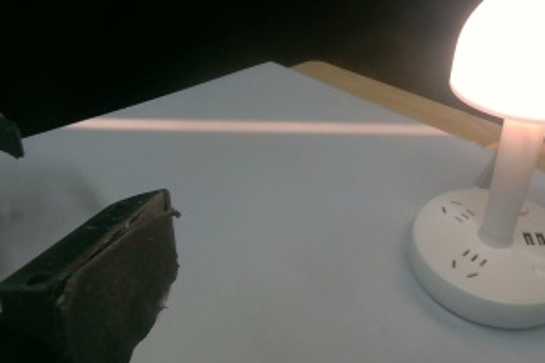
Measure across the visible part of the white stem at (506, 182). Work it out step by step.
True size ≈ 2.0 cm
Edge pixels: (493, 179), (527, 187)
Apparent size = √((527 − 493)² + (187 − 179)²) = 35 px
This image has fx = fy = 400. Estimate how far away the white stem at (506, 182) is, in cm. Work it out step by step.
Depth = focal length × true size / apparent size = 400 × 2.0 / 35 = 22.9 cm
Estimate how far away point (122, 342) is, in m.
0.068
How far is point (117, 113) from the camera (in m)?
0.531
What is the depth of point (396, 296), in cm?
27.7
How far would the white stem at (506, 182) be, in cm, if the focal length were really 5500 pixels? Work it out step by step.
Depth = focal length × true size / apparent size = 5500 × 2.0 / 35 = 314.3 cm
